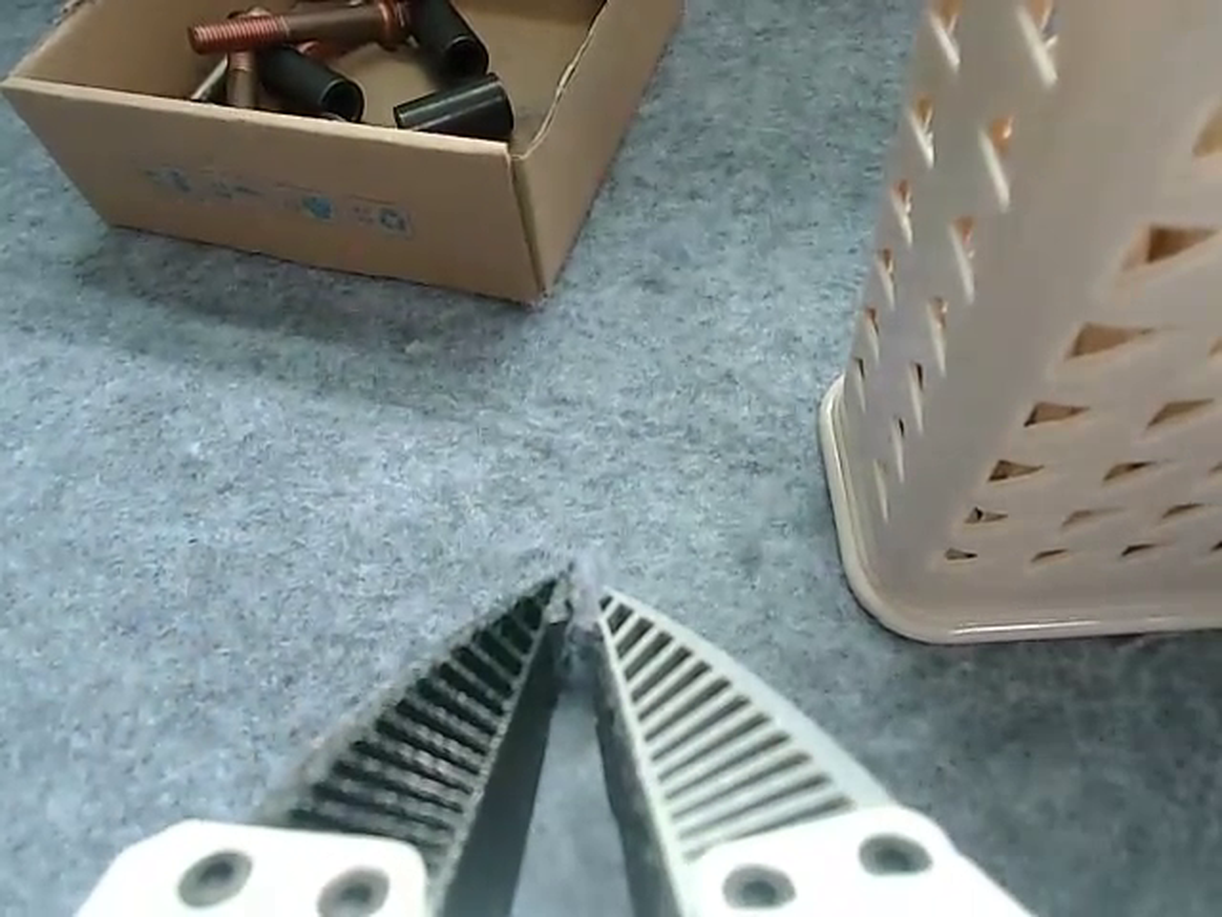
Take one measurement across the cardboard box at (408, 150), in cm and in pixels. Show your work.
Actual span ~ 16.3 cm
Opposite edges: (48, 150), (615, 150)
Span in the image = 615 - 48 = 567 px
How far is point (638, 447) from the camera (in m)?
0.213
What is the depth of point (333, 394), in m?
0.230
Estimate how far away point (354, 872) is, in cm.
7.3
